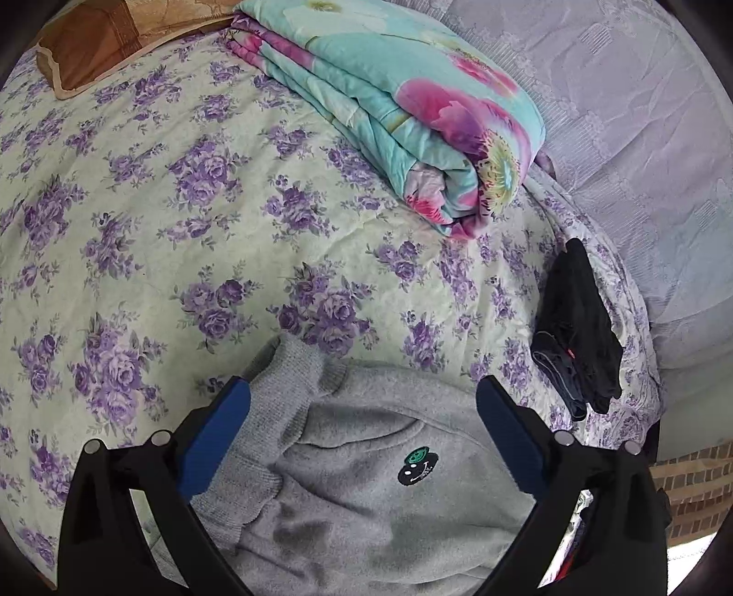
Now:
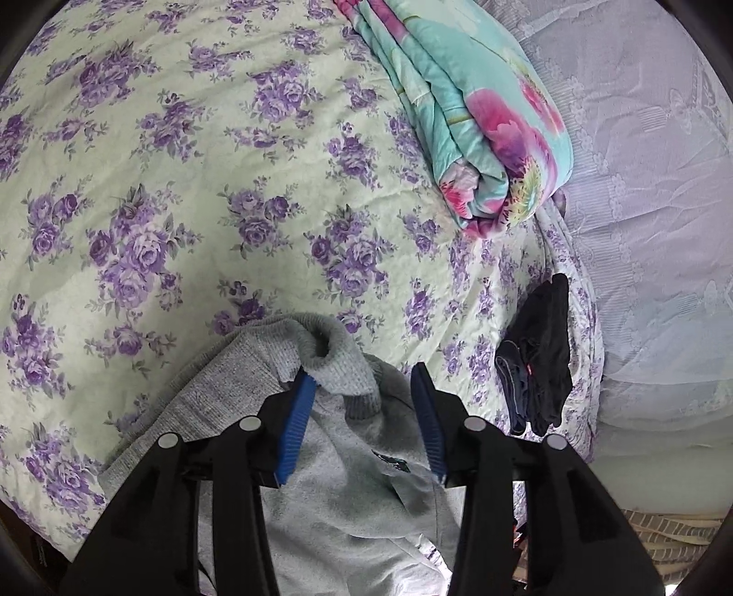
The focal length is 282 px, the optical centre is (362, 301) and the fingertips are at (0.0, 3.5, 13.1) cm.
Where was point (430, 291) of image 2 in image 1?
[429, 319]
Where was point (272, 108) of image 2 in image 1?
[198, 192]
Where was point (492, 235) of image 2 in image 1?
[481, 231]
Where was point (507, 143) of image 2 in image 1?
[455, 127]
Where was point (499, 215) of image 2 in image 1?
[478, 207]
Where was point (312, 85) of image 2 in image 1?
[234, 151]
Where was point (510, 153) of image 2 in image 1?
[463, 136]
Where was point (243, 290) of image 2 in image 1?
[220, 385]
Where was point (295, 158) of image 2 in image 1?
[233, 235]
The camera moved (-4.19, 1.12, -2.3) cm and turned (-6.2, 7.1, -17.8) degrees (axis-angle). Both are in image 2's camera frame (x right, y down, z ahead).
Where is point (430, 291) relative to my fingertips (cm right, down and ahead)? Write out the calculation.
Same point in image 1: (429, 319)
Lens distortion: small
With the camera's turn undone = (429, 319) rotated by (6.2, -7.1, 17.8) degrees = (389, 303)
Shift in x = 389 − 430 = -41 px
Pixels from centre = 389 − 362 = 27 px
Depth = (focal length × move right − pixels from centre × move ahead) / shift = (282 × (-4.19) − 27 × (-2.3)) / (-41) = (-1181.58 − (-62.1)) / (-41) = -1119.48 / (-41) = 27.3 cm
Right of the camera = (x − centre x) × depth / focal length = (430 − 362) × 27.3 / 282 = 6.6 cm
Down from the camera = (y − centre y) × depth / focal length = (291 − 301) × 27.3 / 282 = -1.0 cm
Offset = (right, down, depth) − fingertips = (6.6, -1.0, 27.3) − (0.0, 3.5, 13.1) = (6.6, -4.5, 14.2) cm
Between the fingers? no
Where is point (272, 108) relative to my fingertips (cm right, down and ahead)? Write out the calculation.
Same point in image 1: (198, 192)
Lens distortion: too large to triangulate
Estimated depth ≈ 17.3 cm
Right of the camera ≈ -7.0 cm
Down from the camera ≈ -15.0 cm
Offset = (right, down, depth) − fingertips = (-7.0, -15.0, 17.3) − (0.0, 3.5, 13.1) = (-7.0, -18.5, 4.2) cm
Between the fingers? no
